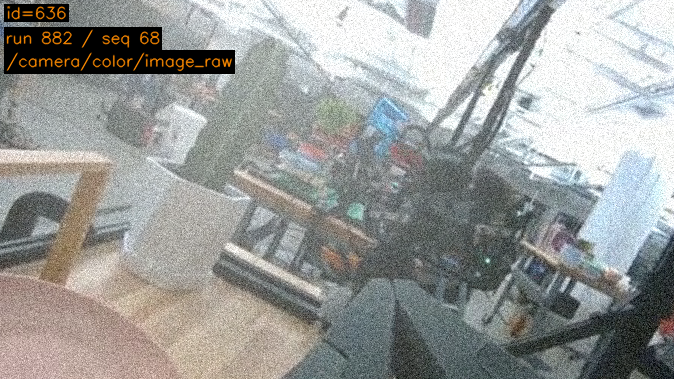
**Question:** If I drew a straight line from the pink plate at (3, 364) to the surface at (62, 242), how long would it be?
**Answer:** roughly 0.4 ft

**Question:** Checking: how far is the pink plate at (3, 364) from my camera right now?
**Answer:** roughly 1.1 ft

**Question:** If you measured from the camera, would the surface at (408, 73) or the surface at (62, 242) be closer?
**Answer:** the surface at (62, 242)

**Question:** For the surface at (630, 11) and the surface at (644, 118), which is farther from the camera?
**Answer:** the surface at (644, 118)

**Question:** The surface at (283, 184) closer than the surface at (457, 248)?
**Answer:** no

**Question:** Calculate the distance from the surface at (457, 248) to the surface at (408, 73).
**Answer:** roughly 15.4 ft

